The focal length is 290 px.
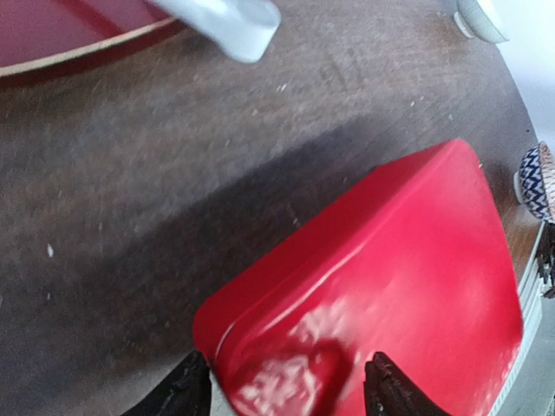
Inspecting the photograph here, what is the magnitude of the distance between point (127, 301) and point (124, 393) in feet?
0.161

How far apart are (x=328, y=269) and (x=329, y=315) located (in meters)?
0.015

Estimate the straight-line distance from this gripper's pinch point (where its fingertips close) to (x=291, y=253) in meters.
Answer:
0.045

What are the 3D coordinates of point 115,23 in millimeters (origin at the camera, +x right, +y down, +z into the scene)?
(-100, -114, 127)

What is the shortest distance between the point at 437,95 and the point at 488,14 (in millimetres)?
209

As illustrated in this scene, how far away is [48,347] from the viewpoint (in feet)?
0.323

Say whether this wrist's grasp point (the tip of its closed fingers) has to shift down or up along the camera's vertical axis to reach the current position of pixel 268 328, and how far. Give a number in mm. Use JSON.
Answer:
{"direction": "up", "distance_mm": 20}

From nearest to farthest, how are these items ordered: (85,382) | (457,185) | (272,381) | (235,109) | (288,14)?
(272,381) < (85,382) < (457,185) < (235,109) < (288,14)

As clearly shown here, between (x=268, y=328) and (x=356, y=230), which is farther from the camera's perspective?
(x=356, y=230)

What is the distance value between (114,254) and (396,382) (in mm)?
126

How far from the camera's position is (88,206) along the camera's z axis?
11.7 centimetres

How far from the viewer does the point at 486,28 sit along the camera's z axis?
0.289 m

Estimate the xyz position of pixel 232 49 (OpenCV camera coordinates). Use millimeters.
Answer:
(-25, -81, 124)

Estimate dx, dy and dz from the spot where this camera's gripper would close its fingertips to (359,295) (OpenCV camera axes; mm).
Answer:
(25, -26, 3)

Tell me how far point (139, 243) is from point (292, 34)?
17.2 cm

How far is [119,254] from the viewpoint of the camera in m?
0.122

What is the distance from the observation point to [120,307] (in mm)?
118

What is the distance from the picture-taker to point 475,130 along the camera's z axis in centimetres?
28.6

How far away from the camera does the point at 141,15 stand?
13.4cm

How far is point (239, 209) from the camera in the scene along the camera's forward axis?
0.151 metres

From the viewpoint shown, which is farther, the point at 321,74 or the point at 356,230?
the point at 321,74

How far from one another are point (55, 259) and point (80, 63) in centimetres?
9.7

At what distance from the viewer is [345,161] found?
0.186 meters

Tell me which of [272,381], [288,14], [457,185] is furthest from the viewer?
[288,14]

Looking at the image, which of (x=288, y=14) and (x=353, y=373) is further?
(x=288, y=14)

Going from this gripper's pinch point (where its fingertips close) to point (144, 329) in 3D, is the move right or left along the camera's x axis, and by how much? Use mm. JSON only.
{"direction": "left", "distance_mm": 68}

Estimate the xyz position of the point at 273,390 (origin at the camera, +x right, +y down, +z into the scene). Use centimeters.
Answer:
(-0.3, 5.3, 7.8)
